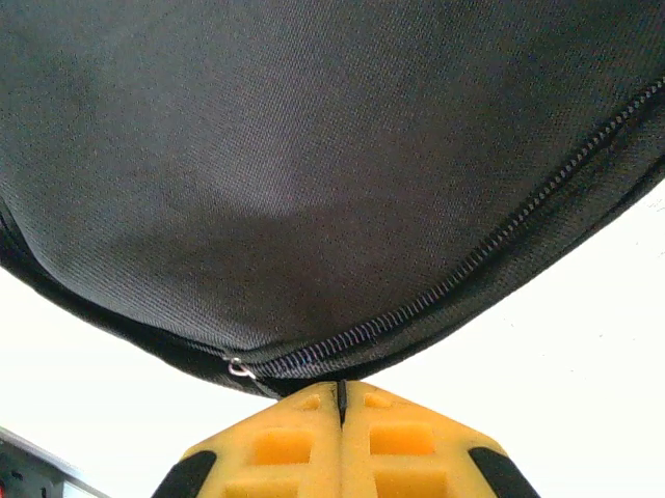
Operator: In this picture, how far from the camera is the point at [447, 377]?
Robot: 22.8 centimeters.
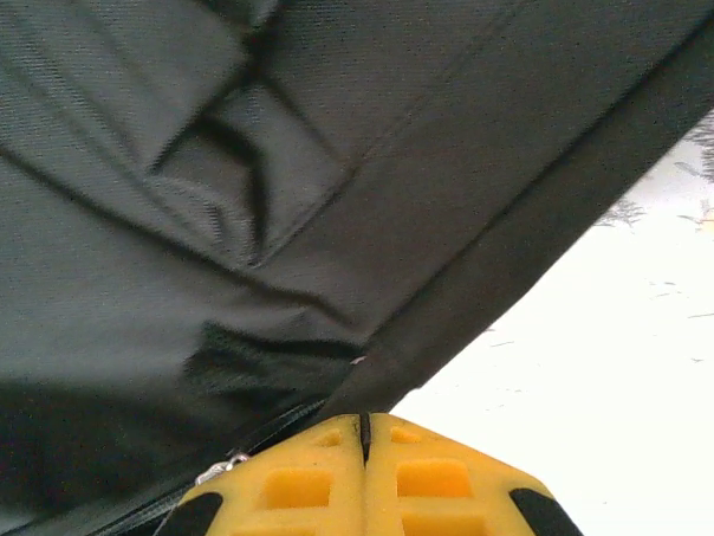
Operator: In this picture, how far from the camera is the point at [428, 400]?
Robot: 21.9 centimeters.
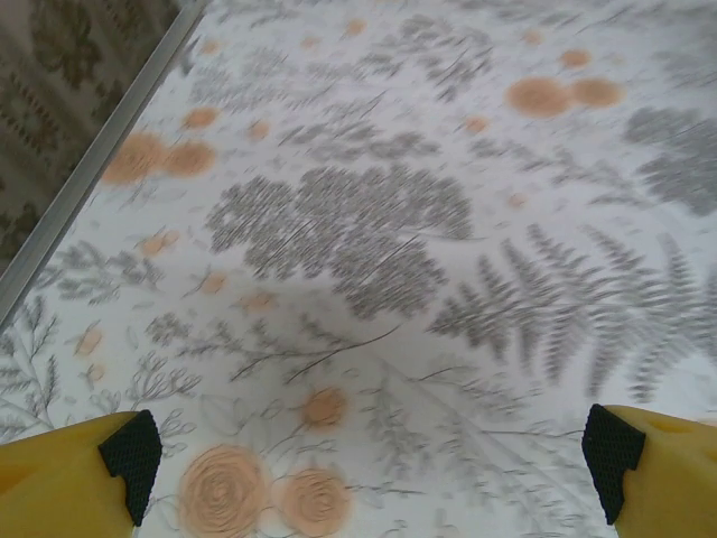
Operator: In this picture, how far from the camera is the point at [528, 346]?
Robot: 21.5 centimeters.
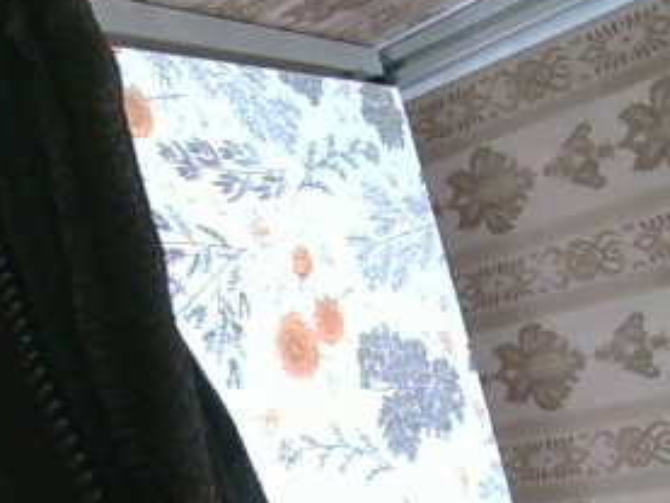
Operator: In this picture, how far from the camera is the point at [625, 199]?
Robot: 71.3 centimeters.
